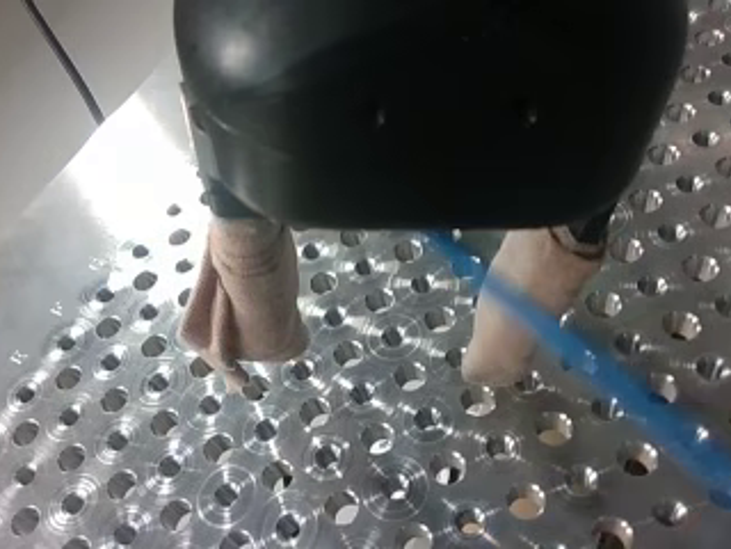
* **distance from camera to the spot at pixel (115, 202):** 26 centimetres.
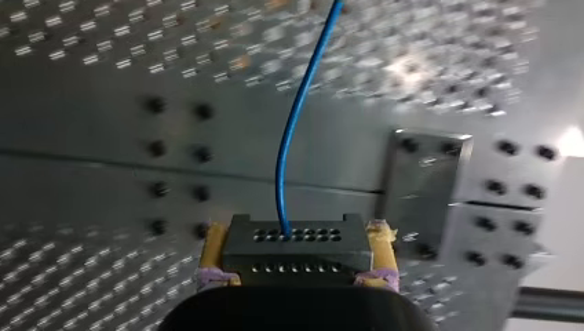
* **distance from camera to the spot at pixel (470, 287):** 33 centimetres.
